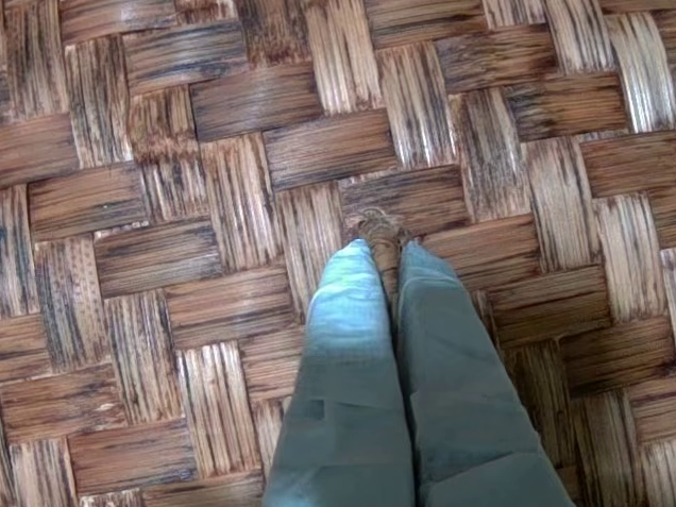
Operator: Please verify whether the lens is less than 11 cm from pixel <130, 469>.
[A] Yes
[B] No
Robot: [B] No
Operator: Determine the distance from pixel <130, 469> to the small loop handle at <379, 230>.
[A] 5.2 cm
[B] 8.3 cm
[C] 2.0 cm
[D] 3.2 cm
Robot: [B] 8.3 cm
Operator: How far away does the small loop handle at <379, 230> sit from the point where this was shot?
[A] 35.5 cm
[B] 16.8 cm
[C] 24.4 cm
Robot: [B] 16.8 cm
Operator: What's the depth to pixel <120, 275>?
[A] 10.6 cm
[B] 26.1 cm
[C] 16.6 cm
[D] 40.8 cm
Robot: [C] 16.6 cm
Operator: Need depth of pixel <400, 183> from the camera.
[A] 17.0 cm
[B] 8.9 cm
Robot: [A] 17.0 cm
